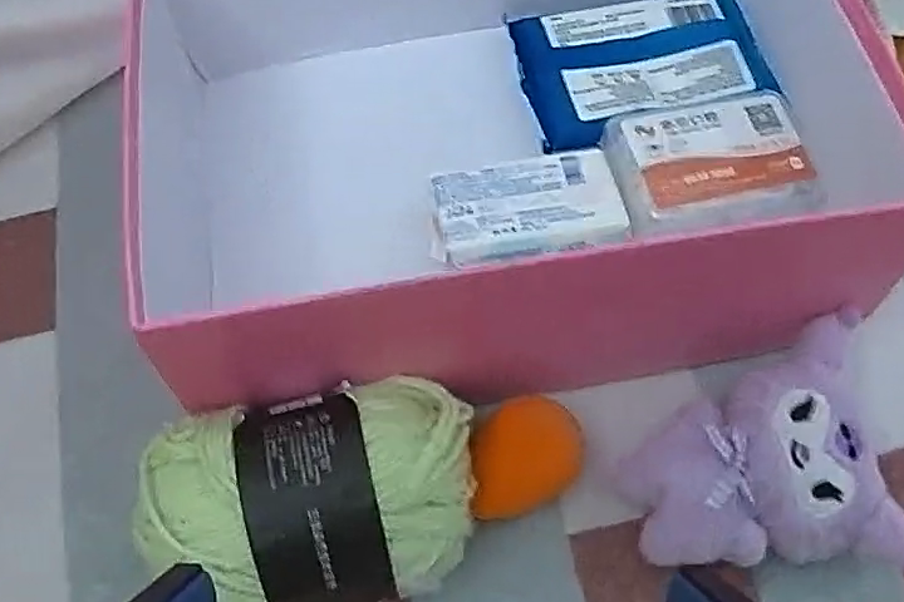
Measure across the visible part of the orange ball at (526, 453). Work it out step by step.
Physical span ≈ 4.3 cm
Edge pixels: (525, 397), (529, 513)
Span in the image = √((529 − 525)² + (513 − 397)²) = 116 px
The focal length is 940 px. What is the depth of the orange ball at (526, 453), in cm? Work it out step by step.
Distance = focal length × physical span / span in the image = 940 × 4.3 / 116 = 34.8 cm
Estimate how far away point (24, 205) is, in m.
0.429
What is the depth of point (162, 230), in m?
0.329
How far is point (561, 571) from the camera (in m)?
0.349
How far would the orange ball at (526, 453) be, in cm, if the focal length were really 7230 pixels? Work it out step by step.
Distance = focal length × physical span / span in the image = 7230 × 4.3 / 116 = 268.0 cm
